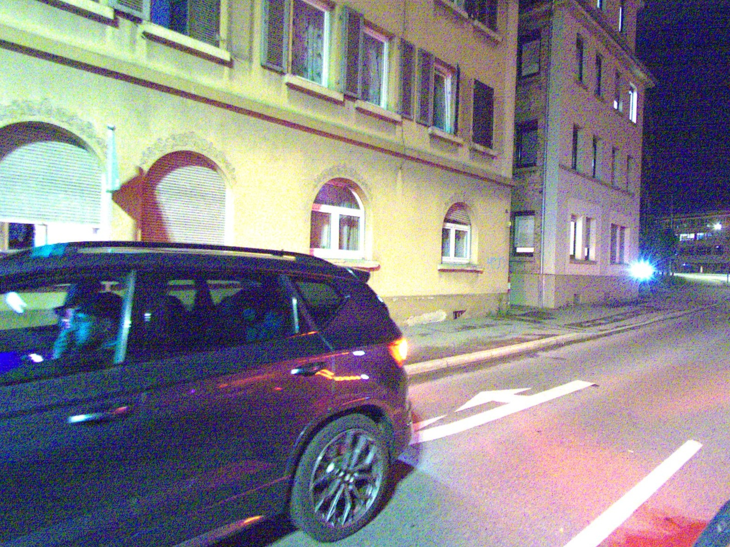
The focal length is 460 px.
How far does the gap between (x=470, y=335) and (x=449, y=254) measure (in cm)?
320

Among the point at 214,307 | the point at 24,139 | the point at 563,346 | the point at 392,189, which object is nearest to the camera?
the point at 214,307

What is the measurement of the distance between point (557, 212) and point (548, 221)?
1.41 feet

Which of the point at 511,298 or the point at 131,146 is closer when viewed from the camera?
the point at 131,146

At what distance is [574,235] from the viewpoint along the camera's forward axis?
17.4 meters

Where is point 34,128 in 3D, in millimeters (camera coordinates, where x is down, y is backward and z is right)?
(-1767, -5900, -4166)

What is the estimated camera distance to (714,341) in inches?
376

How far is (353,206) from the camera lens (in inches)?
397

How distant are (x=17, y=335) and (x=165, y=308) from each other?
146 cm

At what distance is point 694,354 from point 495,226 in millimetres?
5896

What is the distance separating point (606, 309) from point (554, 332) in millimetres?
6486

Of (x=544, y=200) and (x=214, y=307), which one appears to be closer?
(x=214, y=307)

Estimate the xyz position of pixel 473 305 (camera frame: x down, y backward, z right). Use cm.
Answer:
(80, -1226, 288)

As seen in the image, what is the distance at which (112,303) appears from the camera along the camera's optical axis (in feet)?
7.29

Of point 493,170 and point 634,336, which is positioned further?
point 493,170

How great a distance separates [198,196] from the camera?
7358 millimetres

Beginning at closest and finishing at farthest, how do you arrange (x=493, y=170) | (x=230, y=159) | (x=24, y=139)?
(x=24, y=139) → (x=230, y=159) → (x=493, y=170)

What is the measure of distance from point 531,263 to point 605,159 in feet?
19.1

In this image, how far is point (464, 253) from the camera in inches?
505

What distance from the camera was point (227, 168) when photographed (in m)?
7.45

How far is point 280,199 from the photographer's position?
8148 millimetres

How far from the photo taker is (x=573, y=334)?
9.85 metres

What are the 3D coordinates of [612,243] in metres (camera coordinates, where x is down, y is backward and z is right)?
(-1.19, -19.08, 10.26)
